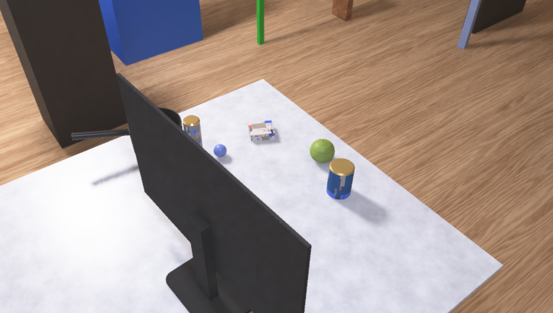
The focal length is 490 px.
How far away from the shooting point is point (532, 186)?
2.587 m

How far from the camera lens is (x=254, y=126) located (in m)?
1.678

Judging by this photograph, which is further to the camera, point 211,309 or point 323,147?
point 323,147

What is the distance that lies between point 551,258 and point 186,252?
178.4cm

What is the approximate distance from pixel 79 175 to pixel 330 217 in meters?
0.789

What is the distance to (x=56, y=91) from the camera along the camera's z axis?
8.295ft

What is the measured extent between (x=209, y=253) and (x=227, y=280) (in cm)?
8.1

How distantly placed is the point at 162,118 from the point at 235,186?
0.784ft

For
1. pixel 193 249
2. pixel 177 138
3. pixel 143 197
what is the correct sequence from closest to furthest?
1. pixel 177 138
2. pixel 193 249
3. pixel 143 197

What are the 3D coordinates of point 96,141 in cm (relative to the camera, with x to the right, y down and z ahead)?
(-102.7, -8.3, 279.0)

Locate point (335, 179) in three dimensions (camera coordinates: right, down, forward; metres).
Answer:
(0.171, 0.068, 1.417)

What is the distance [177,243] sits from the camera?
4.403ft

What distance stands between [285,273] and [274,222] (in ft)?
0.370

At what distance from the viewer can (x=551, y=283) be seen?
2.152 metres

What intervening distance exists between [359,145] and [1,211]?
1.897m

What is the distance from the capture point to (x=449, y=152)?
109.36 inches

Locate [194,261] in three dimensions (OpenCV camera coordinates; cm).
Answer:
(-19.2, 24.8, 115.4)

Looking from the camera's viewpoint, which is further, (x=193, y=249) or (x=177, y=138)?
(x=193, y=249)

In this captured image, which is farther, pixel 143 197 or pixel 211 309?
pixel 143 197

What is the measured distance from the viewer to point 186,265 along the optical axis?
1.280 m

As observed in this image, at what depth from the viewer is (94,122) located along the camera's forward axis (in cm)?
277.0

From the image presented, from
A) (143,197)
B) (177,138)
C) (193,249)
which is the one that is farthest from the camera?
(143,197)

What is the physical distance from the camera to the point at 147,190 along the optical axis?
4.254ft
